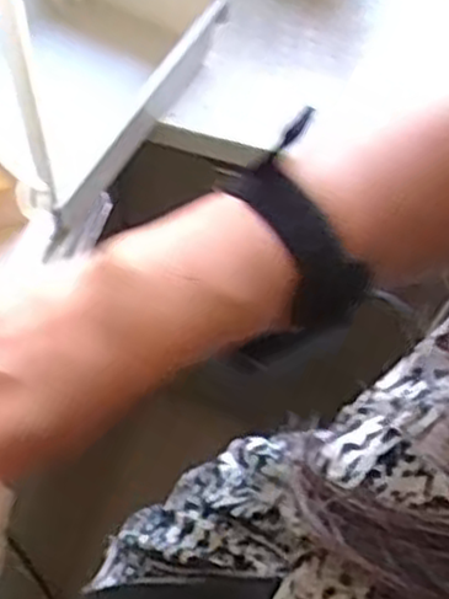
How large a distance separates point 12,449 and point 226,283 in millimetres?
95

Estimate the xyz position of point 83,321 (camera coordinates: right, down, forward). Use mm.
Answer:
(-51, 8, 311)

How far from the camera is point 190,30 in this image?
0.807 m

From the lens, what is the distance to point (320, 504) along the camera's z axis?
0.246m

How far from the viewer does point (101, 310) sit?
312 millimetres

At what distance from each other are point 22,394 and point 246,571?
0.119 metres

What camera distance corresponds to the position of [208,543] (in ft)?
1.247

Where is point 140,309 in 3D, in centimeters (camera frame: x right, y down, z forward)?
(-3.1, 0.3, 31.3)

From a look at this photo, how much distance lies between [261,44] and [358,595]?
27.66 inches

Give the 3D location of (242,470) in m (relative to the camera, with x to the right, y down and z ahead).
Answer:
(0.008, 0.079, 0.416)

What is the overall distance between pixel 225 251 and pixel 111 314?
4.8 centimetres

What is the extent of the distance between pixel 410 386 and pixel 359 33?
69.9cm

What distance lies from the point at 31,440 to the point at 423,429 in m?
0.137

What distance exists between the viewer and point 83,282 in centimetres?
31.7

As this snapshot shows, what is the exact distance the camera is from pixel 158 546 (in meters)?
0.395

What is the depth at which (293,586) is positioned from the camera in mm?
258

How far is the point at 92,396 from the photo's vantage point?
0.309 m

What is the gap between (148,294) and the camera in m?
0.314
